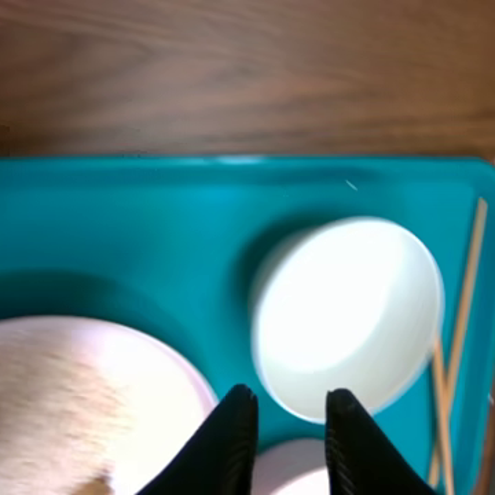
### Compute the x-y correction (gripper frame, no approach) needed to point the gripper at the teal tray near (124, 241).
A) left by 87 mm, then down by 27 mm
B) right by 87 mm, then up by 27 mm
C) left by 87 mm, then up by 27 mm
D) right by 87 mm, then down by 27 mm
A) left by 87 mm, then down by 27 mm

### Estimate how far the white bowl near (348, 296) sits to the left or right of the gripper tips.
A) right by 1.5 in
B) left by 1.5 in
A) right by 1.5 in

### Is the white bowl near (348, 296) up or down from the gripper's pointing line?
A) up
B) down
B) down

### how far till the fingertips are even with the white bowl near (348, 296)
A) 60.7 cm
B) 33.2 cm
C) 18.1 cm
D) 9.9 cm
C) 18.1 cm

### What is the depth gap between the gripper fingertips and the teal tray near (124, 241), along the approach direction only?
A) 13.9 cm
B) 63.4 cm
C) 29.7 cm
A) 13.9 cm

